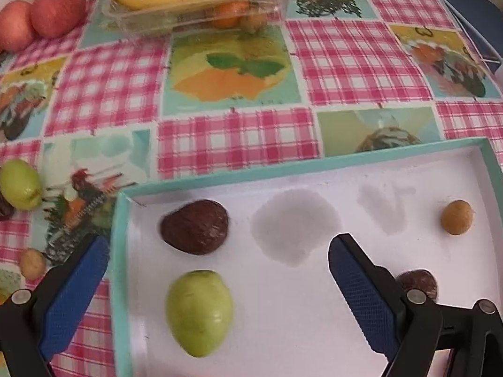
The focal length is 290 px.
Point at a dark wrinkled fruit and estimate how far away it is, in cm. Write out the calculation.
Location: (197, 227)
Endpoints: (185, 206), (208, 253)
Apparent span = √((208 - 185)² + (253 - 206)²) = 52 px
True span ≈ 3.1 cm
Depth = focal length × true span / apparent span = 290 × 3.1 / 52 = 17.3 cm
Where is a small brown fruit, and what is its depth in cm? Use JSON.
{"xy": [456, 219], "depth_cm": 14.4}
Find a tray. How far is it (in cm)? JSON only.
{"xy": [294, 371], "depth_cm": 13.8}
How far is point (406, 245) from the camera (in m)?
0.160
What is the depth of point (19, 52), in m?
0.327
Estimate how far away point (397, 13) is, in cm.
26.3
